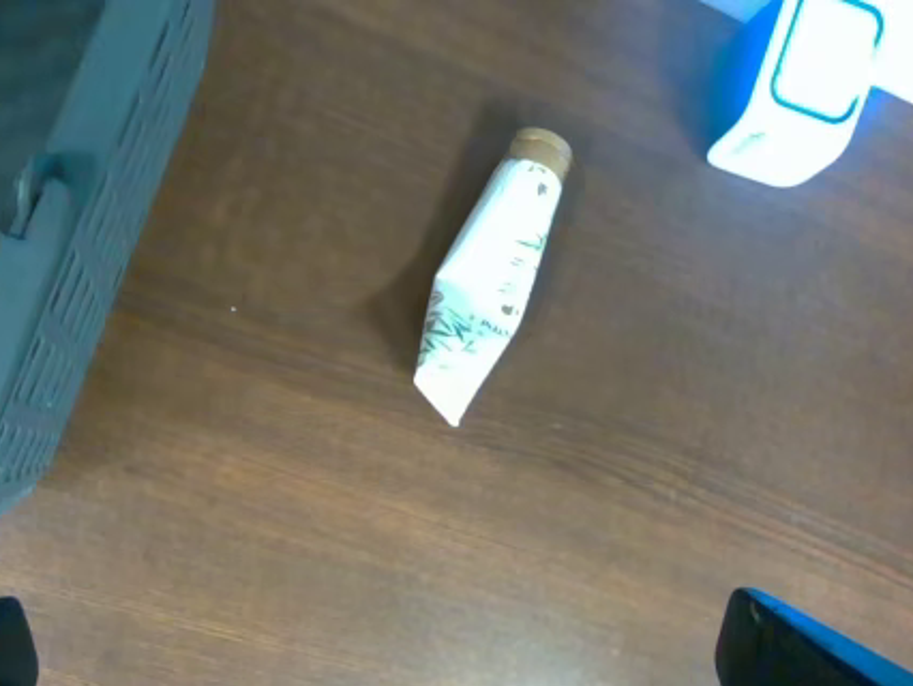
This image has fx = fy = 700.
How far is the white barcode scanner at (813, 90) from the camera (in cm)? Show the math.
True size ≈ 10.3 cm
Endpoints: (730, 62), (862, 108)
Apparent size = sqrt((862 - 730)^2 + (108 - 62)^2) = 140 px
Distance from the camera = focal length * true size / apparent size = 700 * 10.3 / 140 = 51.5 cm
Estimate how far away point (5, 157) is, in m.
0.452
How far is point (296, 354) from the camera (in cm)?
48.3
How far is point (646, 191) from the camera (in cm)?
55.9
